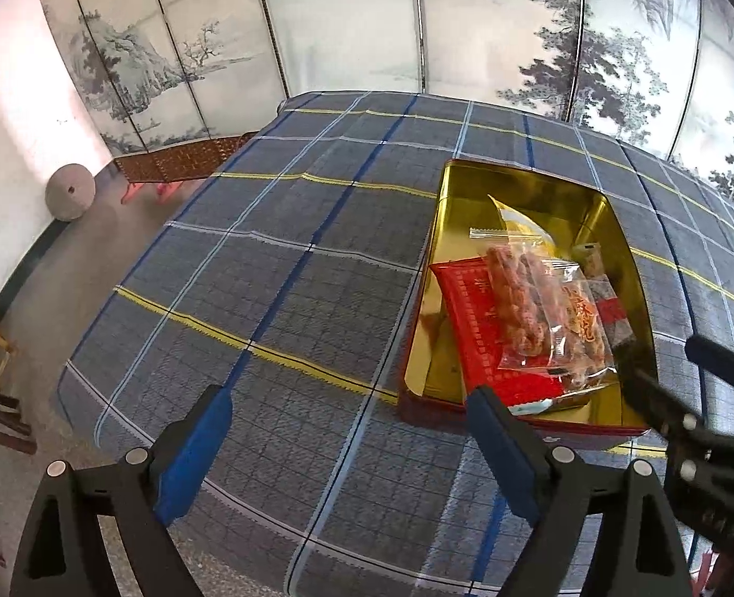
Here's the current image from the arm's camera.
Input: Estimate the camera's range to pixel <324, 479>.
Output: Approximately 17.7 centimeters
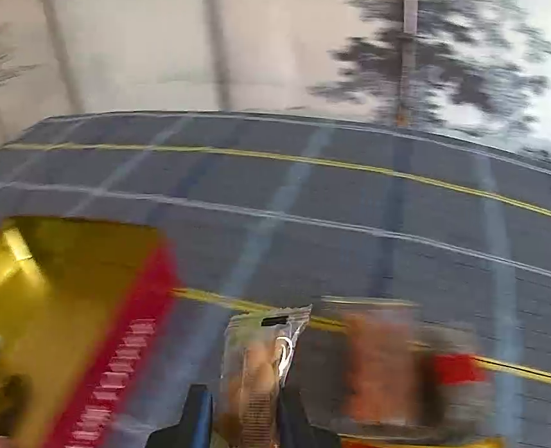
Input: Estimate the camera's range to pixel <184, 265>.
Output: Approximately 30.8 centimeters
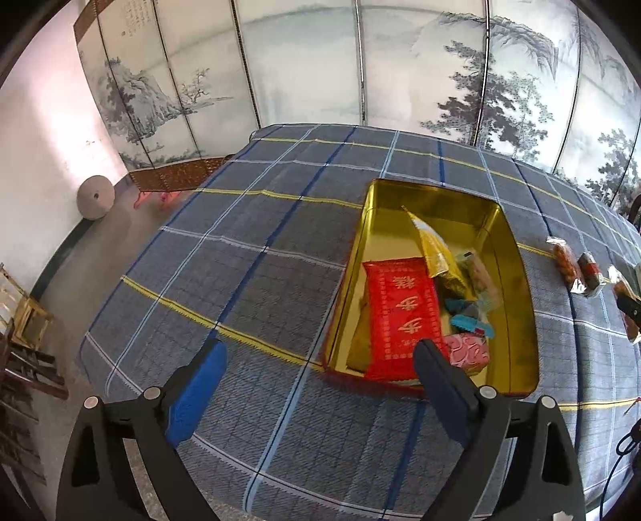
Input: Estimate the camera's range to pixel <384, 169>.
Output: Approximately 39.2 centimeters
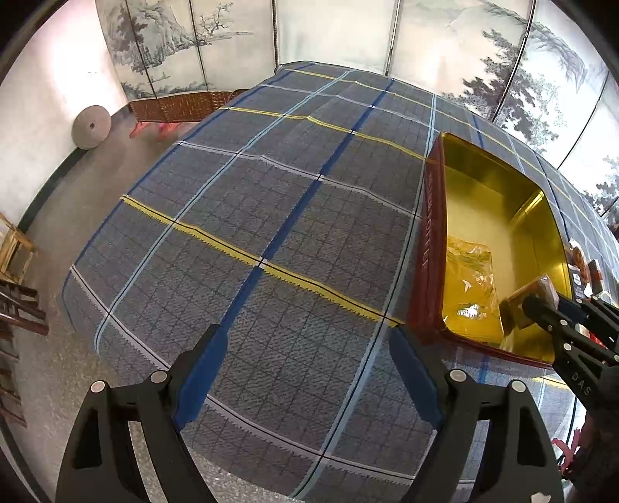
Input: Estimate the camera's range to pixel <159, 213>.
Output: Approximately 20.9 centimeters
